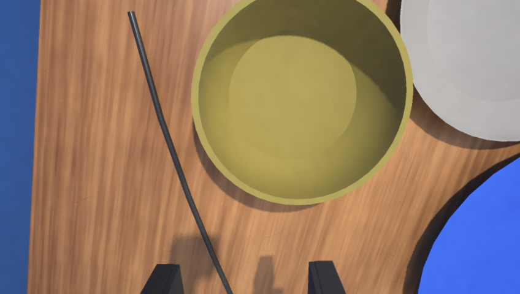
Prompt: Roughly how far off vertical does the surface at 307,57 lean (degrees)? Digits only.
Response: 90

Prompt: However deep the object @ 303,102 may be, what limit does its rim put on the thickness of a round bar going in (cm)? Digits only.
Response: 12.8

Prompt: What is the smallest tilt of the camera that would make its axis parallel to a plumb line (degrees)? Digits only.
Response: 14

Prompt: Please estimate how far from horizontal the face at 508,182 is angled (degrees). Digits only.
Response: 17

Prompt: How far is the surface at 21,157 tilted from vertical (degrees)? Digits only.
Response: 0

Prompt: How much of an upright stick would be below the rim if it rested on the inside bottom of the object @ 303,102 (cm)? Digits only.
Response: 4.0

